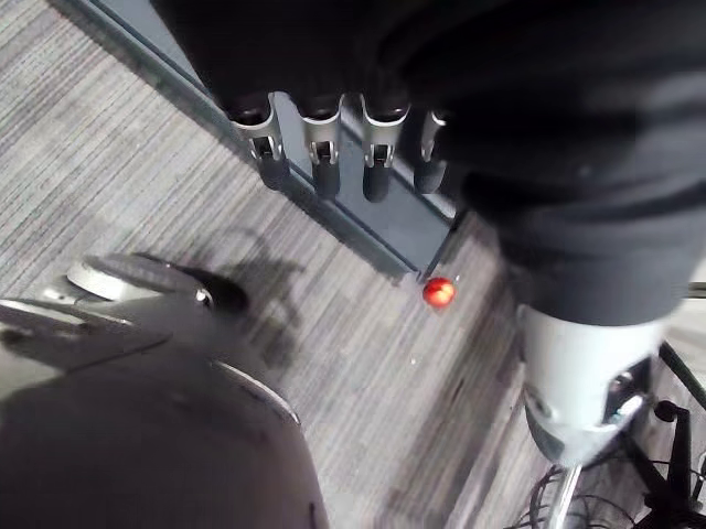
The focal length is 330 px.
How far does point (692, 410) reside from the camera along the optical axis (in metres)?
1.015

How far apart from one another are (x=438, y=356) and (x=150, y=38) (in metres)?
0.681

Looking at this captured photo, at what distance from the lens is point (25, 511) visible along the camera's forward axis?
0.225 ft

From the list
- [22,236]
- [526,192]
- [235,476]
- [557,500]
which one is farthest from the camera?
[557,500]

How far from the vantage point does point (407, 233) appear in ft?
1.681

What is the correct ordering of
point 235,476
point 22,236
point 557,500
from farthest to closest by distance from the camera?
point 557,500, point 22,236, point 235,476

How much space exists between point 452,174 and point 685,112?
52.7 cm

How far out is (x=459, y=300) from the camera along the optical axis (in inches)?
28.36

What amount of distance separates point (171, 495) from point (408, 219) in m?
0.463

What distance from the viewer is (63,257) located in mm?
470

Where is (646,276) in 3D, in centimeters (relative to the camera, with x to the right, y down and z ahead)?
(5.5, 0.0, 6.5)

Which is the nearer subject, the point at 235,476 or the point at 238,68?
the point at 238,68

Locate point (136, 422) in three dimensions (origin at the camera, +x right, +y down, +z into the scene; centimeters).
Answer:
(-7.3, 4.8, 10.8)

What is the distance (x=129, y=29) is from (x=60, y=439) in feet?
1.605

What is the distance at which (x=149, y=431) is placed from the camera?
0.107 metres

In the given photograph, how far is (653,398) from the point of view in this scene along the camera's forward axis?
3.146ft

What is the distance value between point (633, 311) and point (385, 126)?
0.316ft

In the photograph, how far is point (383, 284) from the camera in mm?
651

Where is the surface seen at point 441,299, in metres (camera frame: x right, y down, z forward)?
(0.151, 0.047, 0.636)

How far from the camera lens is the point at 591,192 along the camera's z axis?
2.20 inches

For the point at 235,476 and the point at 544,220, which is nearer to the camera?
the point at 544,220

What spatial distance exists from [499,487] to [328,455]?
1.390 feet

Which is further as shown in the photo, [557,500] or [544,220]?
[557,500]
